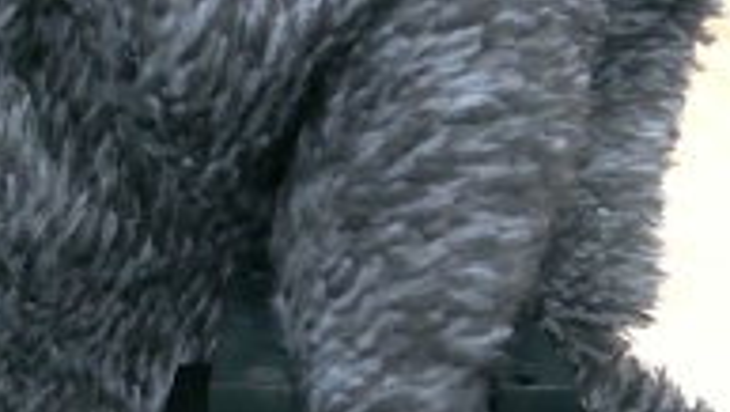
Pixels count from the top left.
Query: From this vantage point, how far off is the spot at pixel <130, 58> in centimeters? No need to be exact. Write numbers in words.
Result: Eight centimetres
Query: The spot at pixel <414, 410> is how far from the camera in centimeters? No need to be exact. Write numbers in words.
Result: Seven centimetres
Query: How much distance separates the camera from the spot at pixel <304, 221> in centimeters? No need to be exact. Write numbers in words.
Result: Eight centimetres
Query: In the actual world, the spot at pixel <304, 221> is how far from the spot at pixel <414, 410> in centimeters? No need to be exact. Write numbers in words.
Result: Two centimetres
Query: Check which of the spot at pixel <614, 111> and the spot at pixel <455, 240> is farther from the camera.
Result: The spot at pixel <614, 111>
Query: What's the distance from my viewpoint to the spot at pixel <39, 368> in centimeters? No need to be exact. Write numbers in words.
Result: Nine centimetres
Query: Could you check if the spot at pixel <474, 221> is closer to the camera than 20 centimetres? True or false?
Result: True
Query: If I drew a straight line from the spot at pixel <614, 111> to the spot at pixel <39, 368>, how long would it be in centimeters? No need to be exact. Write numbers in words.
Result: Seven centimetres
